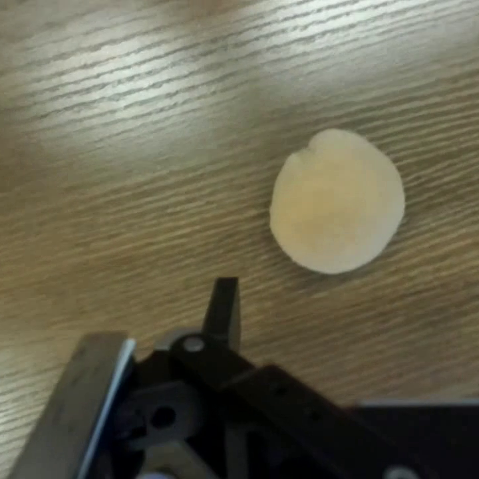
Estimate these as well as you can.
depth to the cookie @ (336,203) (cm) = 20.4
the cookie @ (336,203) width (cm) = 5.5
